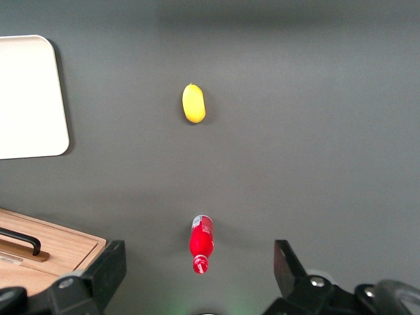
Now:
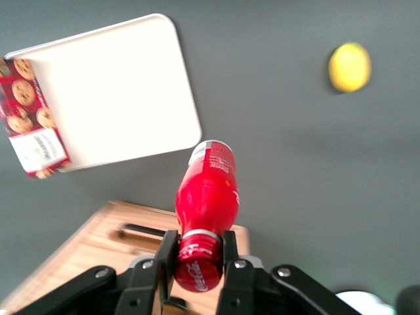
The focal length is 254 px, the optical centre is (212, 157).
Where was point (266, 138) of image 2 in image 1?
[128, 155]
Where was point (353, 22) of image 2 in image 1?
[200, 70]
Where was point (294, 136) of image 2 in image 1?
[153, 157]
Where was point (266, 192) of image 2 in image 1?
[128, 206]
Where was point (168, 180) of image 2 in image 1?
[35, 185]
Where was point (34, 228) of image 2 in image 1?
out of view
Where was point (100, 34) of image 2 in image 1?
out of view
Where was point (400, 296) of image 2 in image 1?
out of view
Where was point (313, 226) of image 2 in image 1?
[170, 243]
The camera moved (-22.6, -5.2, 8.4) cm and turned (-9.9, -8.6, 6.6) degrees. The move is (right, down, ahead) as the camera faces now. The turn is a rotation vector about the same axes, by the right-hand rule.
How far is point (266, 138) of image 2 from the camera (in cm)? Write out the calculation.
In image 1: (128, 155)
Lens distortion: small
Corrected for the turn = (128, 155) rotated by (9.9, 8.6, -6.6) degrees = (166, 119)
Disparity in x = 166 - 266 = -100 px
Pixels from centre = 166 - 212 = -46 px
Depth = (focal length * move right - pixels from centre * move ahead) / disparity = (254 * (-22.6) - (-46) * 8.4) / (-100) = (-5740.4 - (-386.4)) / (-100) = -5354 / (-100) = 53.5 cm
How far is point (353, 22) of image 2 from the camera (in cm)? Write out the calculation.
In image 1: (200, 70)
Lens distortion: small
Corrected for the turn = (200, 70) rotated by (9.9, 8.6, -6.6) degrees = (225, 17)
Disparity in x = 225 - 353 = -128 px
Pixels from centre = 225 - 212 = 13 px
Depth = (focal length * move right - pixels from centre * move ahead) / disparity = (254 * (-22.6) - 13 * 8.4) / (-128) = (-5740.4 - 109.2) / (-128) = -5849.6 / (-128) = 45.7 cm
